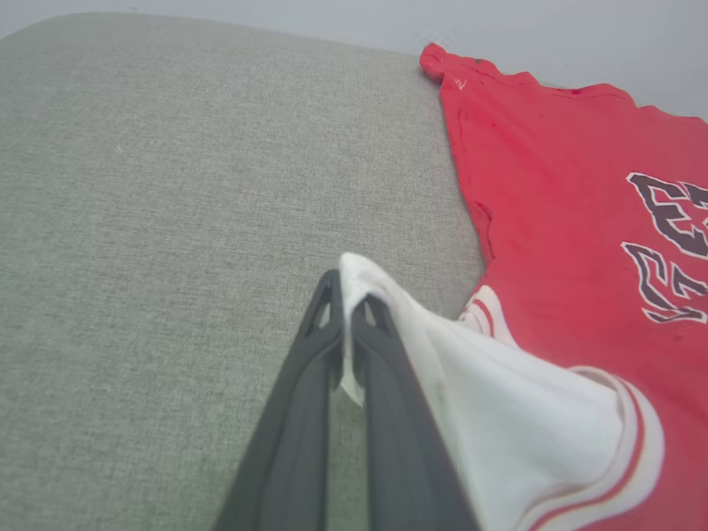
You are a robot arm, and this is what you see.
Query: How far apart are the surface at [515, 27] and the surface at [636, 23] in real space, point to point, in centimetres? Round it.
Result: Approximately 19 cm.
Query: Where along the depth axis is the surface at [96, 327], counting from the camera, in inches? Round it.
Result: That's 6 in.
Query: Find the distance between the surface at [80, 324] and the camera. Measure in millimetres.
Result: 149 mm or so.
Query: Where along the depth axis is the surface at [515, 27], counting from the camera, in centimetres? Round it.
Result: Around 52 cm.
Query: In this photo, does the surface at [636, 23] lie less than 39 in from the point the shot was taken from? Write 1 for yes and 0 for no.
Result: 1
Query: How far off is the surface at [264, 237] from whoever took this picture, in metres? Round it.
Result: Somewhere near 0.19 m.
